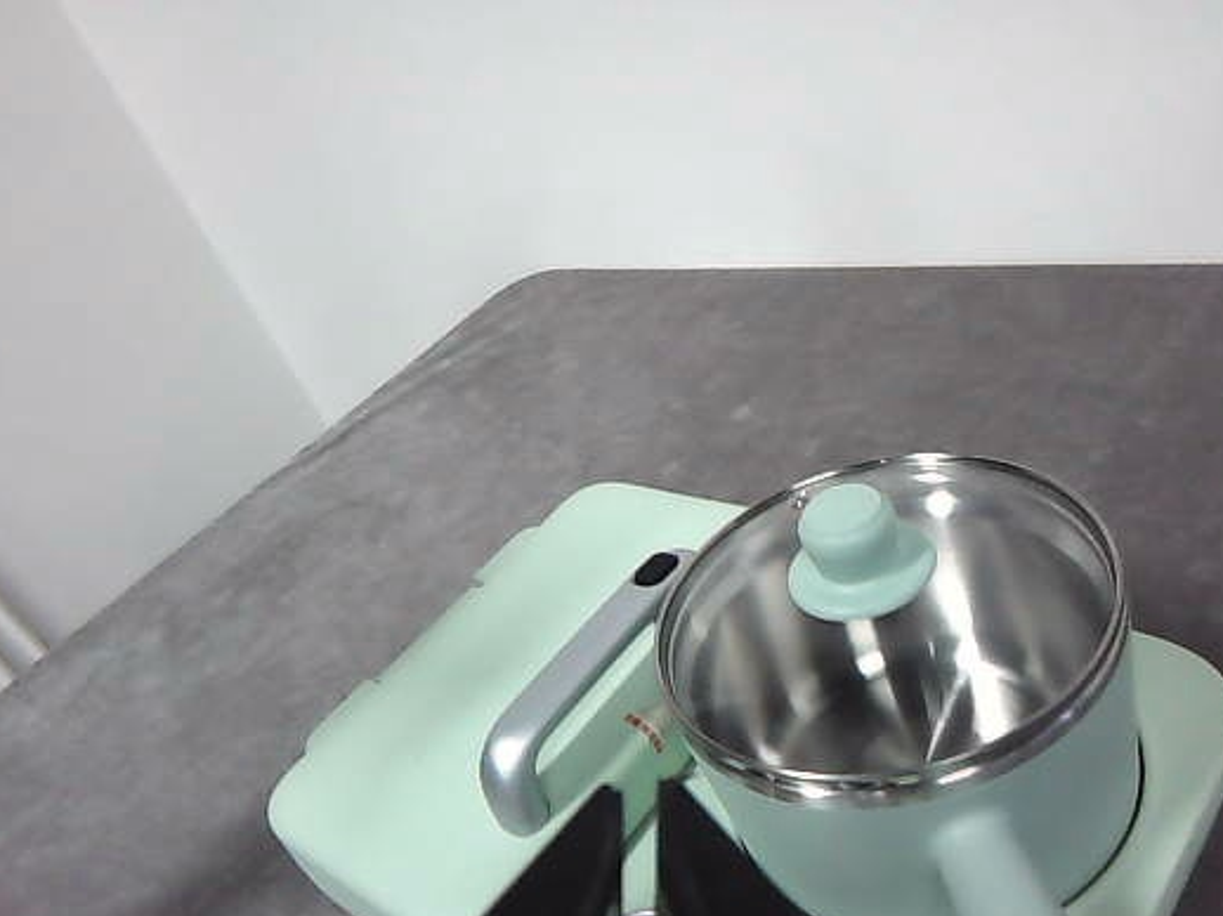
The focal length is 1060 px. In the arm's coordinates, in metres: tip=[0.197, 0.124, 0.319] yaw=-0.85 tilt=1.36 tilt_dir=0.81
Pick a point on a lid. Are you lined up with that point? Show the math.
Lid: pixel (955, 638)
Going straight down, the gripper lands: below the picture
Offset right in the picture: about 0.053 m
Offset up in the picture: about 0.205 m
Picture right, in the arm's axes = (cos(yaw), sin(yaw)) = (cos(-0.85), sin(-0.85)) = (0.660, -0.751)
Picture up, in the arm's axes = (-sin(yaw), cos(yaw)) = (0.751, 0.660)
Move = offset right * picture right + offset up * picture up = 0.053 * (0.660, -0.751) + 0.205 * (0.751, 0.660) = (0.189, 0.095) m
New position = tip + move = (0.197, 0.124) + (0.189, 0.095) = (0.386, 0.219) m
Length of the move = sqrt(0.189^2 + 0.095^2) = 0.212 m
Lined up (within 0.02 m)? 0.212 >= 0.02, so no
